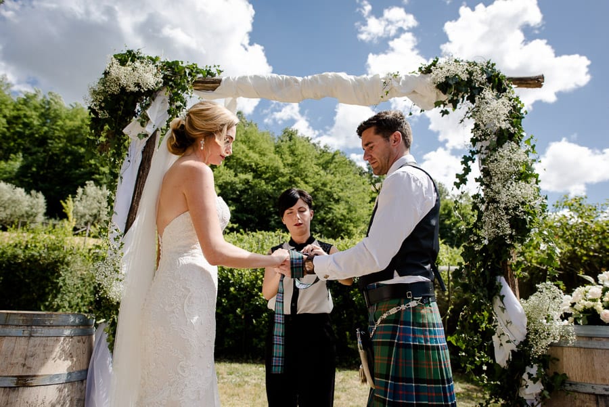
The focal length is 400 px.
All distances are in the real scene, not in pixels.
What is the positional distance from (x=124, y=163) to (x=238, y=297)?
420cm

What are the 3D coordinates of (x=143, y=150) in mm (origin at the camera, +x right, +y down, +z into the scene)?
(-1638, -545, 4043)

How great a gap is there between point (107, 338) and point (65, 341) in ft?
3.21

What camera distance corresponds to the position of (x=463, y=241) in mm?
3637

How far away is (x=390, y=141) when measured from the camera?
2469mm

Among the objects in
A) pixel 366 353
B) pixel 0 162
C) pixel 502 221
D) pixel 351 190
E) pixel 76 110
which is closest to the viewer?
pixel 366 353

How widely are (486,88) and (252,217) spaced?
21548 mm

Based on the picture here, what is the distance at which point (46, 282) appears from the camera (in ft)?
23.8

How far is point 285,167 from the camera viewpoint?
26.7 metres

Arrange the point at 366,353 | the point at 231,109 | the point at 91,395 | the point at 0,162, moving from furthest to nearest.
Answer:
1. the point at 0,162
2. the point at 231,109
3. the point at 91,395
4. the point at 366,353

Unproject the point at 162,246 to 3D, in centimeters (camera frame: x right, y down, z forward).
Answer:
(-80, 24, 223)

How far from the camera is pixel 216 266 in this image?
2.33 meters

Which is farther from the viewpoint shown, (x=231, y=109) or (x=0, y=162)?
(x=0, y=162)

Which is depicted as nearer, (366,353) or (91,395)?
(366,353)

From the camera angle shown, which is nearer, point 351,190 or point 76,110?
point 351,190

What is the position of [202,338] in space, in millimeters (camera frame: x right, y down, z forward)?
(-534, 706, 2078)

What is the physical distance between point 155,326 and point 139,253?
1.86 ft

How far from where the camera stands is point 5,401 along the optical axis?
2.22 m

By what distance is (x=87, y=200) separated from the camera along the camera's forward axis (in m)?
32.1

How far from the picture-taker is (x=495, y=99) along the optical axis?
3709mm

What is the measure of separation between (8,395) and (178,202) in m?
1.45

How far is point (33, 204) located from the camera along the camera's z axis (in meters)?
32.8

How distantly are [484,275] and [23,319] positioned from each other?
3.44 metres
